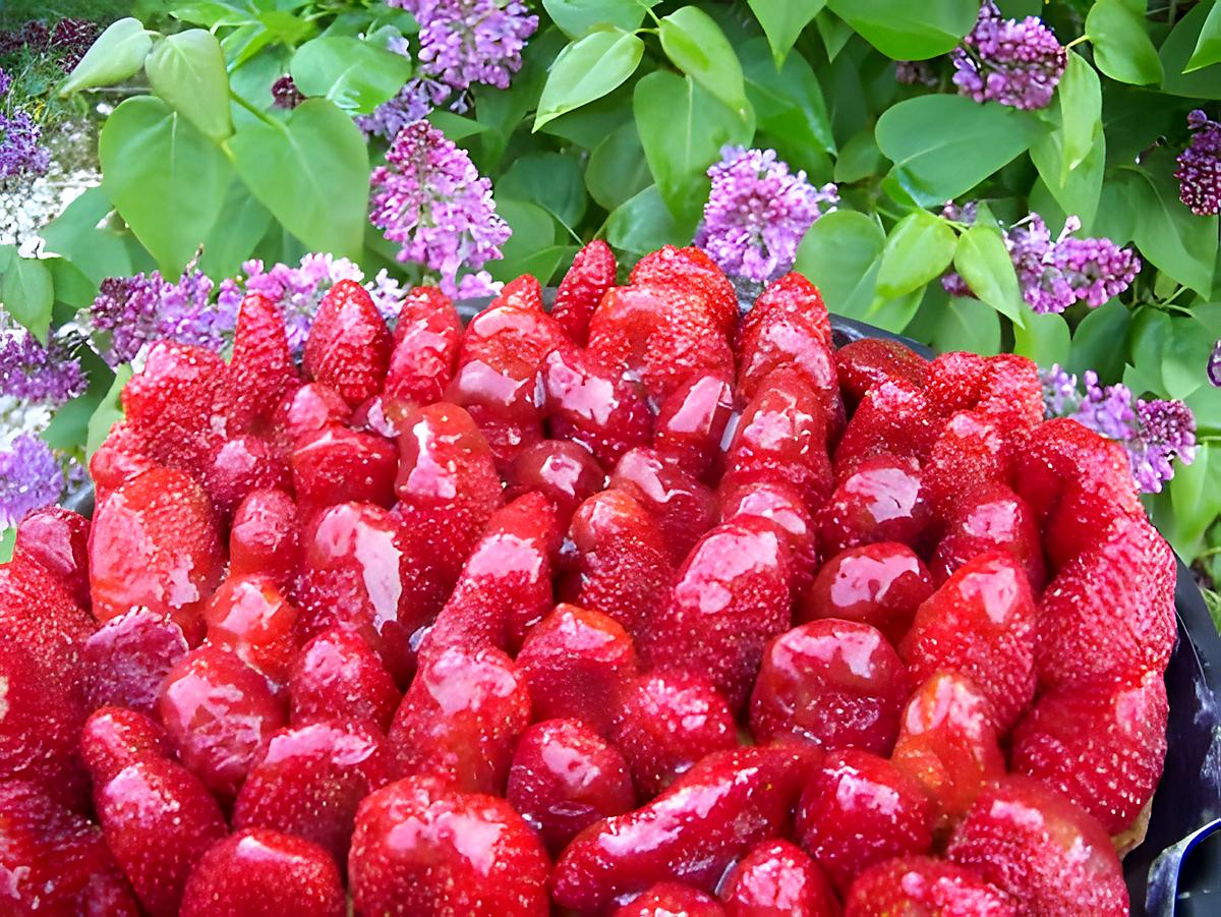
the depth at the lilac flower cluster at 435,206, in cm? Roughly 59 cm from the viewpoint.
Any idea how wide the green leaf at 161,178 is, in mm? I'd put it at 54 mm.
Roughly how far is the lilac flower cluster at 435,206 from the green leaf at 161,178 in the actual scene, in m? They're about 0.09 m apart.
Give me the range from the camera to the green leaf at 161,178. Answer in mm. Depth: 582 mm.
